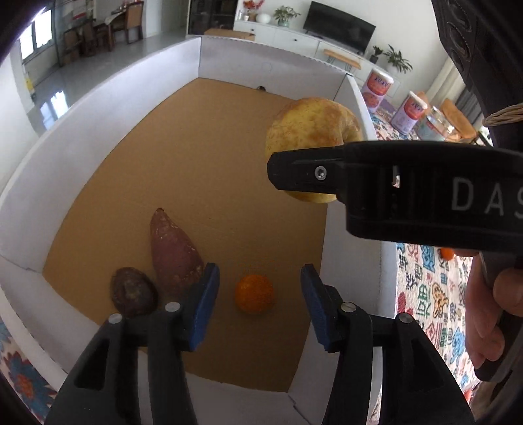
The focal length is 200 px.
**If one person said the sweet potato is left of the small orange seen at [255, 293] and another said the small orange seen at [255, 293] is left of the sweet potato, which claim would be wrong, the second claim or the first claim?
A: the second claim B: the first claim**
A

**Turn this picture upside down. Is the sweet potato then on the right or left of the small orange seen at [255, 293]?
A: left B: right**
B

**Which vertical edge of the frame is the closest one to the dark round fruit seen at [132, 291], right or left?
A: right B: left**
B

